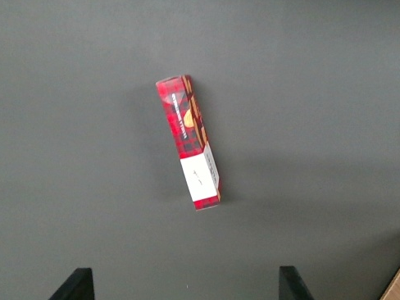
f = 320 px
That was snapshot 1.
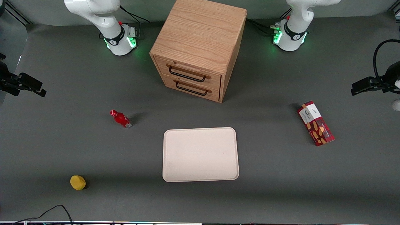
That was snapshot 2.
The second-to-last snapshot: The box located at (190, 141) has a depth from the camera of 49 cm.
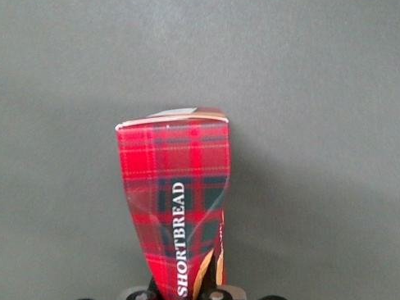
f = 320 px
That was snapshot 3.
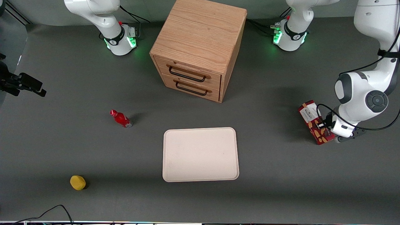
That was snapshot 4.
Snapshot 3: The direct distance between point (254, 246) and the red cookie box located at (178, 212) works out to 13 cm.
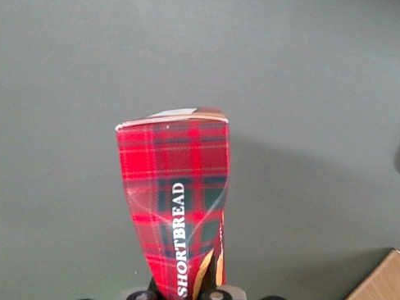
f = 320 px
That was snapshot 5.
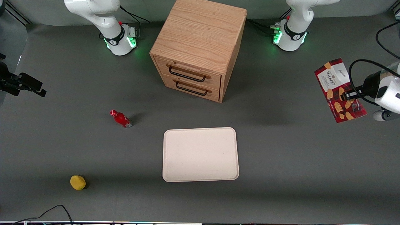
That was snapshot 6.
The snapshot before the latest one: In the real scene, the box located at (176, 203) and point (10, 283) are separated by 69 cm, point to point.
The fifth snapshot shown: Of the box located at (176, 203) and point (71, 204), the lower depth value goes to the box located at (176, 203).
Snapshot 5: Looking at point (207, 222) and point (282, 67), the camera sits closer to point (207, 222).
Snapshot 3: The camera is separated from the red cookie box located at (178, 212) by 13 cm.
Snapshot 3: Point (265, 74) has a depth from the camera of 22 cm.
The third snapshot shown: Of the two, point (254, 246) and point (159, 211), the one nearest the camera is point (159, 211).
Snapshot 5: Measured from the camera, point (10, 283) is 65 cm away.
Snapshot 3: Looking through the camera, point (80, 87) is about 23 cm away.
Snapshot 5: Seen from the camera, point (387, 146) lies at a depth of 53 cm.
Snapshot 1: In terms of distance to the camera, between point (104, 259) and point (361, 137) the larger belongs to point (104, 259).
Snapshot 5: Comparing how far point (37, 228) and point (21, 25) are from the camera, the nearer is point (21, 25).
